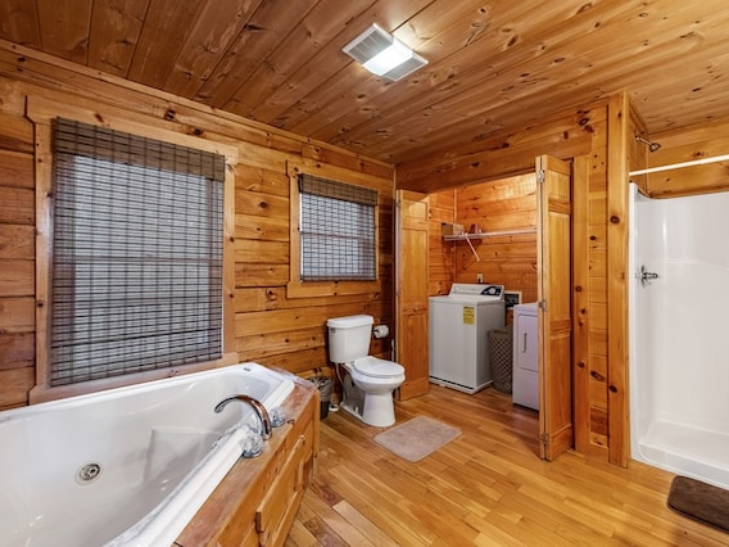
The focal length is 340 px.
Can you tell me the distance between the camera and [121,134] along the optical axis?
1.96 m

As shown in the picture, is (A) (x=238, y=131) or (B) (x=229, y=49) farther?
(A) (x=238, y=131)

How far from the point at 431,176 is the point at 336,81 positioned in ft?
4.69

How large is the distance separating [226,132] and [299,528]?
2.35 metres

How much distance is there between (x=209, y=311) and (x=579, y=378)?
244cm

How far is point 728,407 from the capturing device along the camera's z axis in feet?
7.06

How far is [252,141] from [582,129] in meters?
2.23

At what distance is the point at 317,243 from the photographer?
9.41ft

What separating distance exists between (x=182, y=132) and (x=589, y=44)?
228 centimetres

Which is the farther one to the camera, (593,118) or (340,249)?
(340,249)

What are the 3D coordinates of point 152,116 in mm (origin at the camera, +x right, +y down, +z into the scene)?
(-1250, -930, 2090)

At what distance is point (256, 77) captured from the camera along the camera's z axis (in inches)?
76.1

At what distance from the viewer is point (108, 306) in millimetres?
1934

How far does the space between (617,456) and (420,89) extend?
2474 millimetres

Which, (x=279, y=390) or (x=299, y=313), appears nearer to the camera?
(x=279, y=390)

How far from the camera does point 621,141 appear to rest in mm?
1959

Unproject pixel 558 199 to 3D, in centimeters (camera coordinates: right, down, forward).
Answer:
(125, -47, 212)

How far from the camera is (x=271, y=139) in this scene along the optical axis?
2591mm

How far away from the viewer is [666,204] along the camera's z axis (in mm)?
2385

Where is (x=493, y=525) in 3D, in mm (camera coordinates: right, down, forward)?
(598, 1164, 1552)

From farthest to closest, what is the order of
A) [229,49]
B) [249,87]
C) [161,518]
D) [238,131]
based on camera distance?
[238,131] → [249,87] → [229,49] → [161,518]

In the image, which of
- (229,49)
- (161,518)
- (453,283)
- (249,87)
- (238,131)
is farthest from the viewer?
(453,283)

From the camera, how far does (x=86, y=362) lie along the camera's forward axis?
6.14 ft
